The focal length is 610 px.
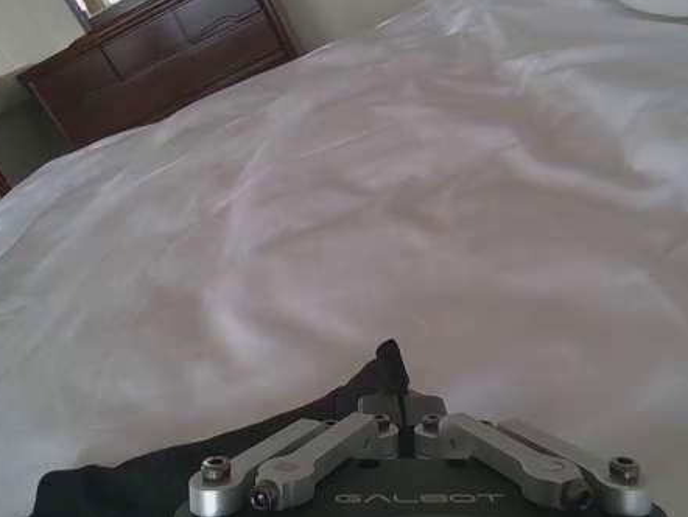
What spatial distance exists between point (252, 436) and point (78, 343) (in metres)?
0.257

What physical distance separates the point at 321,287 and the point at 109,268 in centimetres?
29.7

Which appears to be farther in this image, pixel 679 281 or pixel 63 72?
pixel 63 72

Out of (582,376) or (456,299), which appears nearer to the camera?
(582,376)

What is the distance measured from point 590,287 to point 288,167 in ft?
1.205

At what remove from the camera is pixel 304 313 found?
0.377m

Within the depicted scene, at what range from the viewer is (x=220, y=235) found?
0.538 metres

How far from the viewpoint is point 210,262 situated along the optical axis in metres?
0.501

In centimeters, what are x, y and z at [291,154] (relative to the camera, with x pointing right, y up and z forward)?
(-5.2, 10.5, 62.1)

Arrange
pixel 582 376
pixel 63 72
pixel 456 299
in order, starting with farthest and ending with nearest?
pixel 63 72
pixel 456 299
pixel 582 376

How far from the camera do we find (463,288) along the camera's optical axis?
0.329m

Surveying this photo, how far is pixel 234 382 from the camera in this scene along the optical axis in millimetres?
351

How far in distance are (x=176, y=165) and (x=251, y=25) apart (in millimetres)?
2007

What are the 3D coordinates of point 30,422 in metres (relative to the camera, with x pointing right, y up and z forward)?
(-0.207, -0.109, 0.407)

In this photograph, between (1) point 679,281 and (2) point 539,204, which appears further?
(2) point 539,204

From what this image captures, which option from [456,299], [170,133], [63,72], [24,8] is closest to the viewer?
[456,299]

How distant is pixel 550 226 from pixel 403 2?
296.8 cm

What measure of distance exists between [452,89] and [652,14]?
0.703ft

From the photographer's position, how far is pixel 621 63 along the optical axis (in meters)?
0.470

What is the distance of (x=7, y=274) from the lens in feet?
2.453

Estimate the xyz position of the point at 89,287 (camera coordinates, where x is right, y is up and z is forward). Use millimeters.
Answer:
(-240, -27, 582)

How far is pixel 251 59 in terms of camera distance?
2.698 meters

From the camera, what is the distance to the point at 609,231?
0.316 meters
